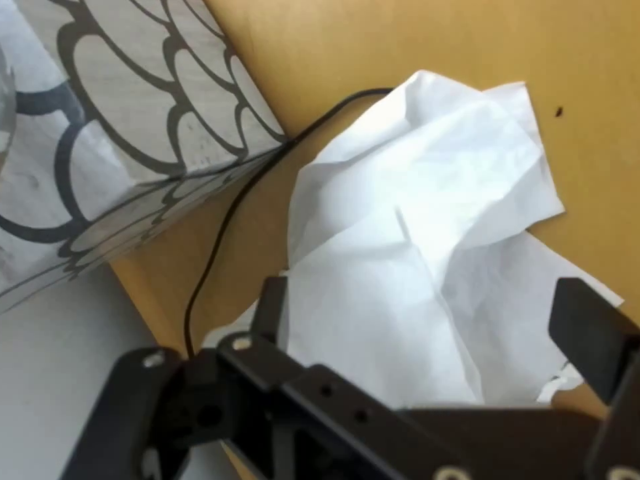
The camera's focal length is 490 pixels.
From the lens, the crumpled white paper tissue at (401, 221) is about 192 mm away.
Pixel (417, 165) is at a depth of 213 mm.
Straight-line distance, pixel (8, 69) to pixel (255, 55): 133 mm.
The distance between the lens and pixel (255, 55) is 246 mm.
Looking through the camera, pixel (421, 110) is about 223 mm away.
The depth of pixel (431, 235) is 187 mm.
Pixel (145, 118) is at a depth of 153 mm.
